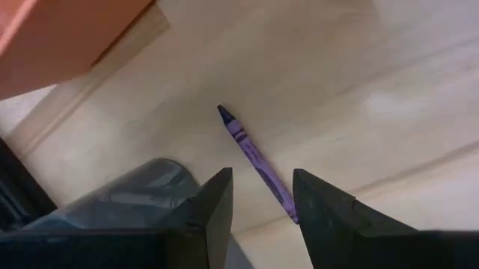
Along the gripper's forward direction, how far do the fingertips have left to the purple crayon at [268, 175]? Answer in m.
About 0.042 m along the axis.
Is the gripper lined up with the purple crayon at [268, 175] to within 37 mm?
Yes.
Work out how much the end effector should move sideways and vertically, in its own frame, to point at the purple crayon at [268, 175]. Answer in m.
The gripper should go 0.007 m right and 0.021 m down.
